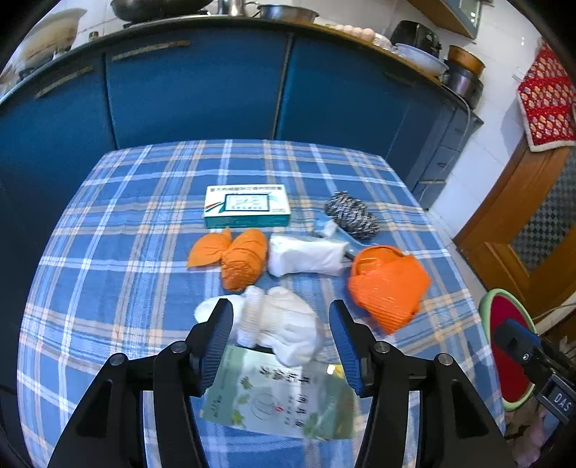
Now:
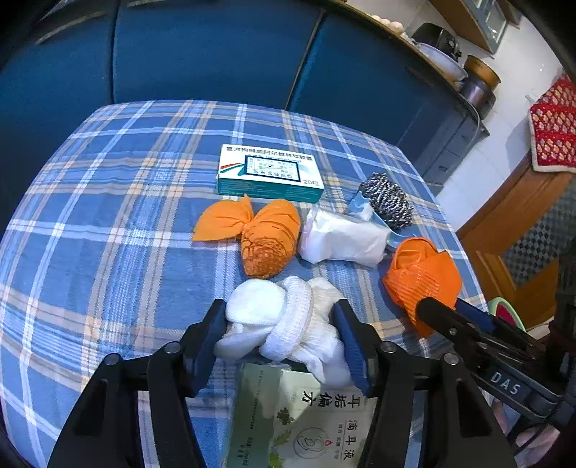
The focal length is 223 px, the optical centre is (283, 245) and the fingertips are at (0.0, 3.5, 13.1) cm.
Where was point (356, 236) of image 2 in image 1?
[309, 252]
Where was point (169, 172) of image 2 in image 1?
[168, 213]
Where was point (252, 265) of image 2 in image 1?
[227, 281]
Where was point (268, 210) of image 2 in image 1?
[239, 239]
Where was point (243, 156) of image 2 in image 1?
[223, 195]
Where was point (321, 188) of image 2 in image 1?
[287, 214]
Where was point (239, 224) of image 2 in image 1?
[219, 252]
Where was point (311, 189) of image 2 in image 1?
[279, 216]
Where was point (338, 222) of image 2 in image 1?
[292, 243]
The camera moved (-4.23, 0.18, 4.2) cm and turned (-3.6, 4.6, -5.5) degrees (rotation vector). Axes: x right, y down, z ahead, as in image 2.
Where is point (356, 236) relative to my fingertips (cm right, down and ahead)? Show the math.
In image 1: (309, 252)
Lens distortion: small
Corrected for the turn = (309, 252) rotated by (3.6, -4.6, 5.5) degrees = (291, 240)
Shift in x = 291 − 356 = -65 px
Pixels from centre = 291 − 283 = 8 px
Depth = (focal length × move right − pixels from centre × move ahead) ÷ shift = (223 × (-4.23) − 8 × 4.2) ÷ (-65) = (-943.29 − 33.6) ÷ (-65) = -976.89 ÷ (-65) = 15.0 cm
Right of the camera ≈ 5.1 cm
Down from the camera ≈ -0.6 cm
From the fingertips = (right, down, depth) − fingertips = (5.1, -0.6, 15.0) − (0.0, 3.5, 13.1) = (5.1, -4.1, 1.9) cm
Between the fingers? no
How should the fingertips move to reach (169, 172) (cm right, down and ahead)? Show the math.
In image 1: (168, 213)
Lens distortion: noticeable, but triangulation still works here
Corrected for the turn = (168, 213) rotated by (3.6, -4.6, 5.5) degrees = (147, 184)
Shift in x = 147 − 169 = -22 px
Pixels from centre = 147 − 283 = -136 px
Depth = (focal length × move right − pixels from centre × move ahead) ÷ shift = (223 × (-4.23) − (-136) × 4.2) ÷ (-22) = (-943.29 − (-571.2)) ÷ (-22) = -372.09 ÷ (-22) = 16.9 cm
Right of the camera ≈ -10.0 cm
Down from the camera ≈ -6.4 cm
From the fingertips = (right, down, depth) − fingertips = (-10.0, -6.4, 16.9) − (0.0, 3.5, 13.1) = (-10.0, -9.9, 3.8) cm
Between the fingers? no
